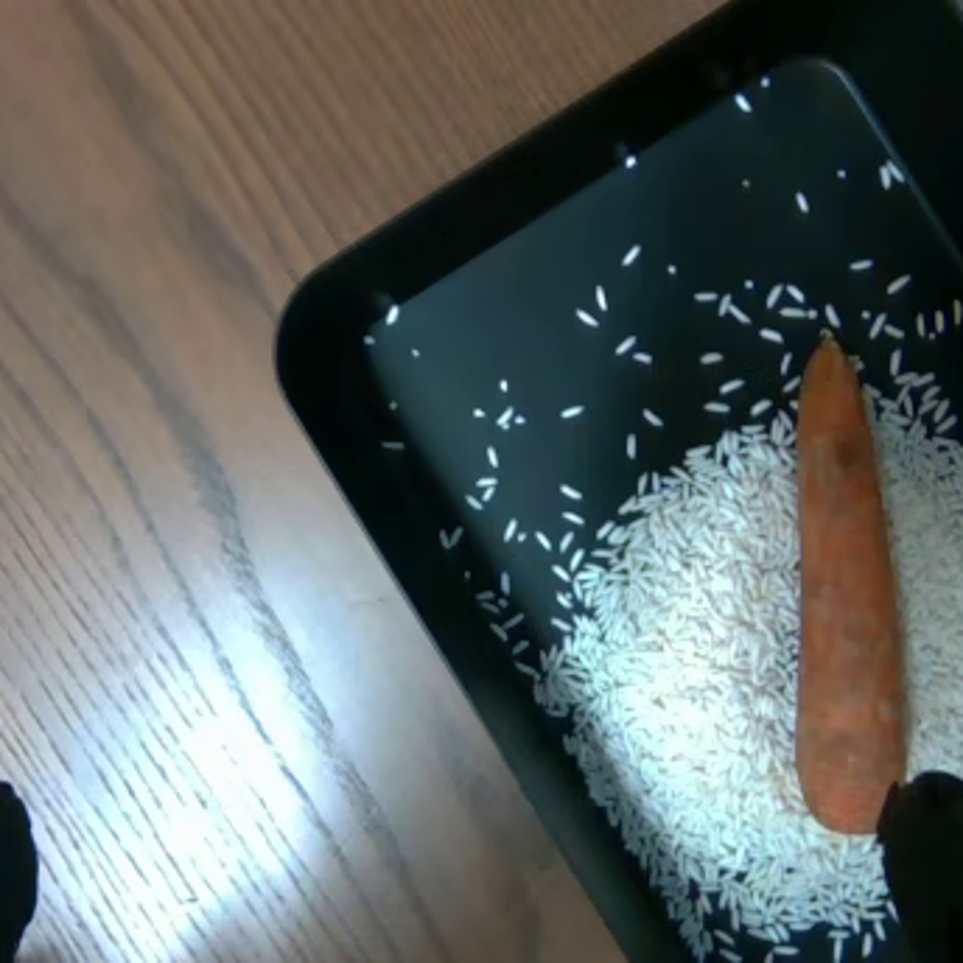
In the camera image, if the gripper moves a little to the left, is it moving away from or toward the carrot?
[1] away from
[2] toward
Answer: 1
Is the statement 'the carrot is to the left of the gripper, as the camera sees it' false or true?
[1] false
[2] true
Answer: 1
